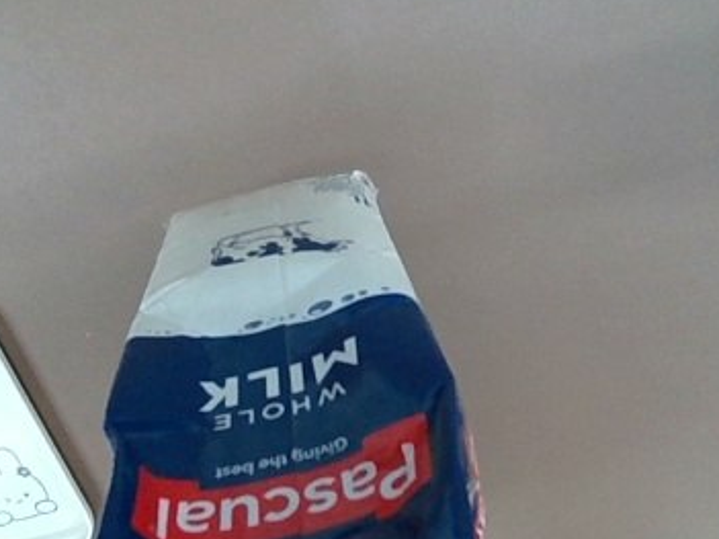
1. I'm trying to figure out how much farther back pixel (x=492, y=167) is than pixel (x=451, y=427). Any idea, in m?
About 0.335 meters
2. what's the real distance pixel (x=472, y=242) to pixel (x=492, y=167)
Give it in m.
About 0.048 meters
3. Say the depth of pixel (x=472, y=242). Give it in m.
About 0.491 meters
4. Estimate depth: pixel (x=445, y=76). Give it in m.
About 0.462 meters
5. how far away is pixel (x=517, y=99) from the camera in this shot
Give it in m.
About 0.461 meters
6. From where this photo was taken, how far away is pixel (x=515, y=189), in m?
About 0.478 meters
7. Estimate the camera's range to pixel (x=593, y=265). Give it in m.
About 0.488 meters
